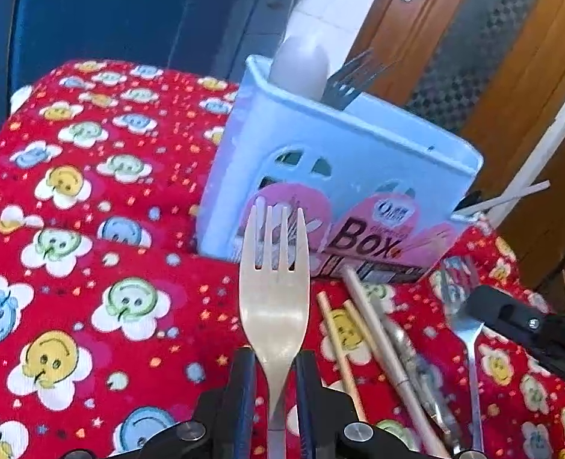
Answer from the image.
(1) Is point (120, 25) more remote from the camera than point (71, 86)? (yes/no)
Solution: yes
(2) How far from point (71, 86) is point (120, 25) (centimeters)?
Solution: 41.2 centimetres
(3) What's the distance from my viewpoint to point (387, 298) (centimeters)?
Solution: 25.4 centimetres
(4) Estimate depth: point (311, 437). Give it in centimeters.
Solution: 7.5 centimetres
(5) In this picture, how far from the camera is point (539, 390) (centimeters)?
Solution: 23.3 centimetres
(6) Has point (209, 192) got more than 37 centimetres of space between it and the camera? (yes/no)
Solution: no
(7) what's the real distance point (209, 192) to point (171, 415)
Give it in centimeters.
Solution: 13.8 centimetres
